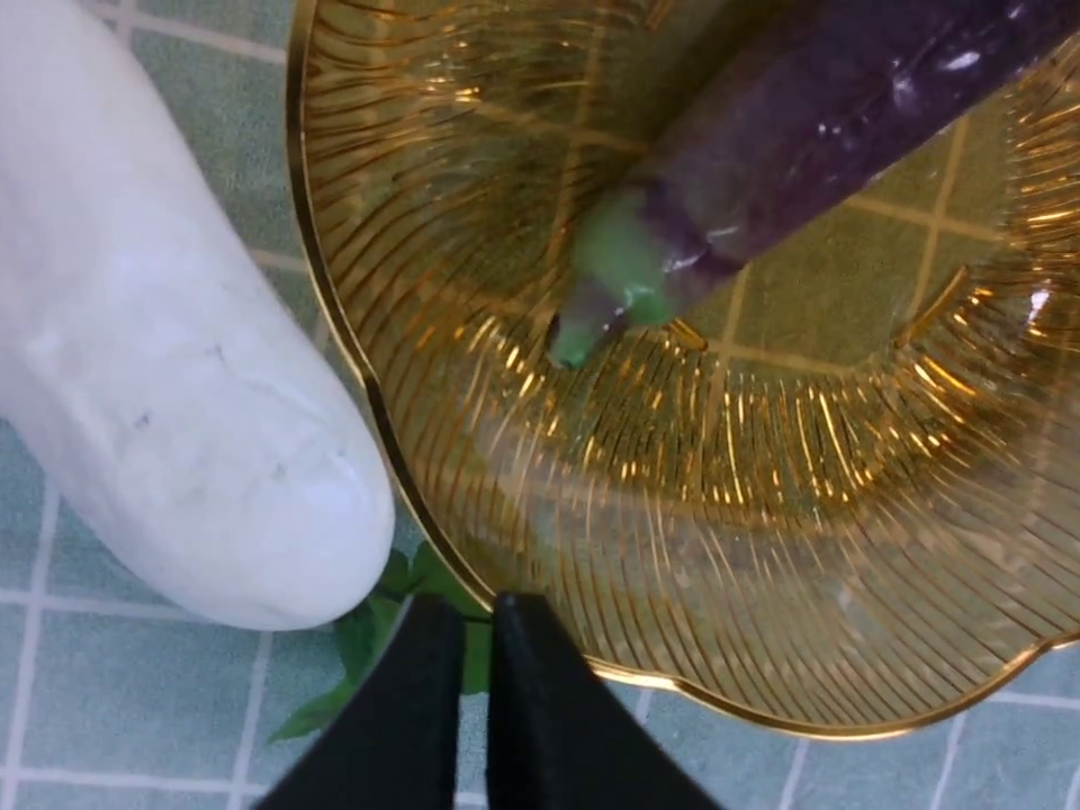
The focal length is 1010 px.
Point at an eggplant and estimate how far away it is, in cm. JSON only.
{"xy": [862, 71], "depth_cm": 18.4}
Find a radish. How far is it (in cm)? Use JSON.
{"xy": [146, 363], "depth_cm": 15.8}
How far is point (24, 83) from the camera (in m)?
0.153
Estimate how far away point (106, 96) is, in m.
0.159
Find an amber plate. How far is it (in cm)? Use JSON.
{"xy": [827, 504], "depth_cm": 25.5}
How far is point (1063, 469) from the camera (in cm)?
26.1
